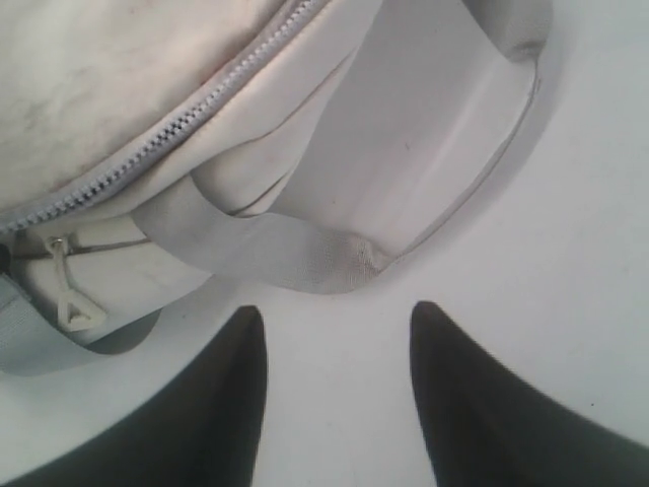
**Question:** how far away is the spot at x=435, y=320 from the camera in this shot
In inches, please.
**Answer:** 4.1 in.

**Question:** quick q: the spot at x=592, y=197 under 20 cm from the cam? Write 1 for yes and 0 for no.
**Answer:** 0

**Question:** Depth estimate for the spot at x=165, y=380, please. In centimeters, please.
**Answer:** 29.9 cm.

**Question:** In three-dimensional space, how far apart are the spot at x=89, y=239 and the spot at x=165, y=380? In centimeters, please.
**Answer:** 10.0 cm.

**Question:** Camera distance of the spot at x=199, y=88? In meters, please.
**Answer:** 0.211 m.

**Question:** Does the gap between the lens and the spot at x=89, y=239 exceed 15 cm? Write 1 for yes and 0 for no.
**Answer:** 1

